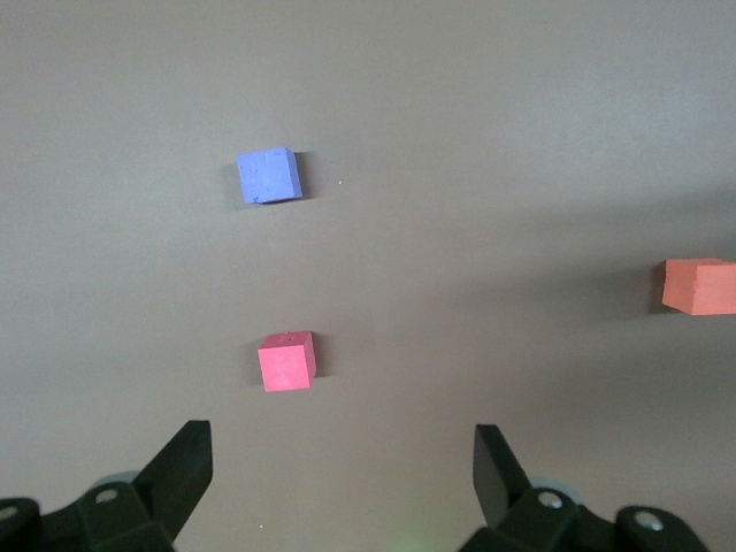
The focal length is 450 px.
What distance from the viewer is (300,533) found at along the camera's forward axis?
2.248 feet

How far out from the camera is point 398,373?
63.4 cm

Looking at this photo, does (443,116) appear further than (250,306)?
No

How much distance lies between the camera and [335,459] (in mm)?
661

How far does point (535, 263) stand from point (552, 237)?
0.042 metres

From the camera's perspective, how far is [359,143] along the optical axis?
57.8 centimetres

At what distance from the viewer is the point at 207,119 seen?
0.575 meters

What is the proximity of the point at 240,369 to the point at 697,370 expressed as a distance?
2.133ft

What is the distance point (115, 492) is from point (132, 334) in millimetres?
595

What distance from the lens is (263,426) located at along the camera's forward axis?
653 mm

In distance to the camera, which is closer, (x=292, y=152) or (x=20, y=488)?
(x=292, y=152)

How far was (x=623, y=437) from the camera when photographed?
64.7 cm

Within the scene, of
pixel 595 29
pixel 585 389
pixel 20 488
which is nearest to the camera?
pixel 595 29

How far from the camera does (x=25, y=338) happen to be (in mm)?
633

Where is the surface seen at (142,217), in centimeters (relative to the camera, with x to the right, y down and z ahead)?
(-31.1, -8.5, 60.0)

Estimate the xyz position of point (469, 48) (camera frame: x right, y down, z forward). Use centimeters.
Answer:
(12.3, -29.1, 55.5)

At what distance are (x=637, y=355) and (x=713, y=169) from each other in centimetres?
26.6
